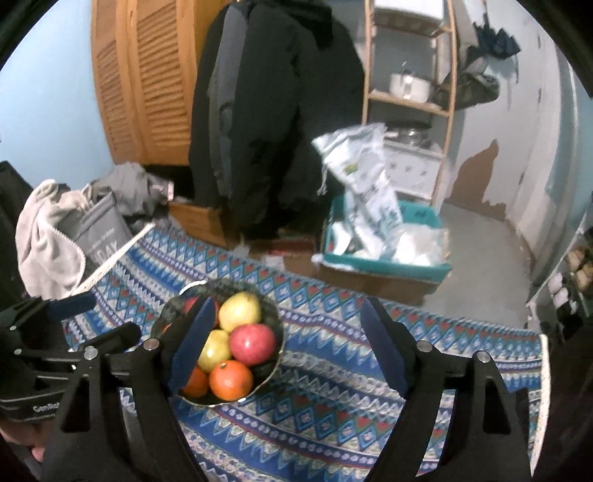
* **the point at column 346, row 158 or the point at column 217, row 333 in front:** The point at column 217, row 333.
* **Euclidean distance the point at column 391, row 66 to the point at column 454, row 209:** 111.5 cm.
* **which nearer the point at column 107, row 230 vs the point at column 391, row 66:** The point at column 107, row 230.
